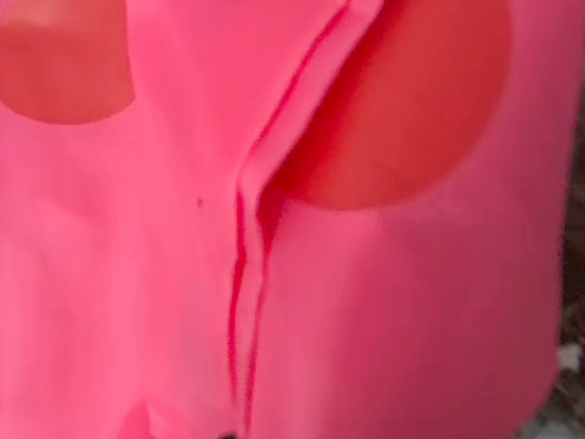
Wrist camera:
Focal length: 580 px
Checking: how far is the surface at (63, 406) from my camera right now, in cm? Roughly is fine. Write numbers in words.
fifteen centimetres
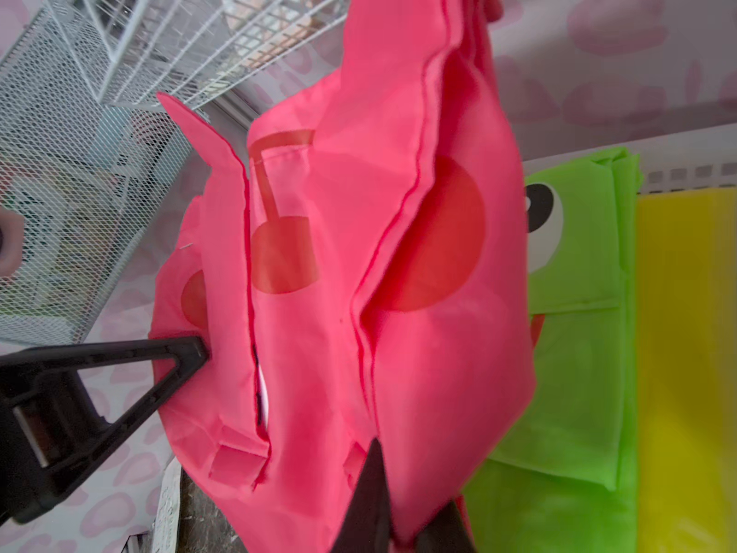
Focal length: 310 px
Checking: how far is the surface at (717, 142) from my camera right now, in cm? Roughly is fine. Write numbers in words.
fifteen centimetres
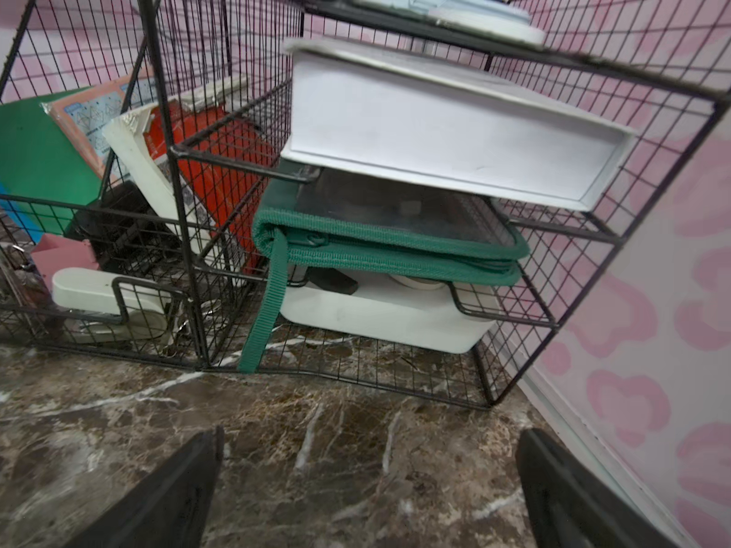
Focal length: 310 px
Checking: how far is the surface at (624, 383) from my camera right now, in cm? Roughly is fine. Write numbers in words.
twenty-eight centimetres
